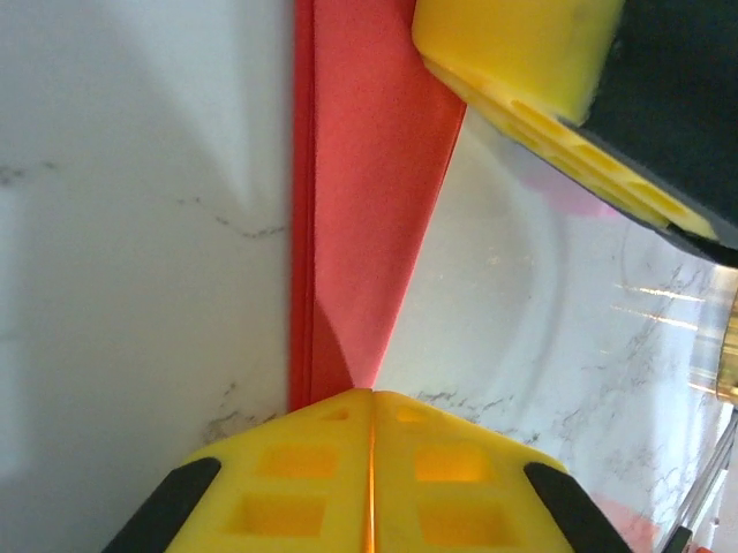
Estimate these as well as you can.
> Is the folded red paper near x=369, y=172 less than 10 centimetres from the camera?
Yes.
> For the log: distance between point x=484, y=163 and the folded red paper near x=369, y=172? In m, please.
0.037 metres.
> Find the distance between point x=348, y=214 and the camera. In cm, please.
8.1 centimetres.
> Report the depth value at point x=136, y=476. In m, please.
0.065 metres.
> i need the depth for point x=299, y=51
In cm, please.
6.9 centimetres.
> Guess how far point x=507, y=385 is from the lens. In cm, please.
13.5 centimetres.
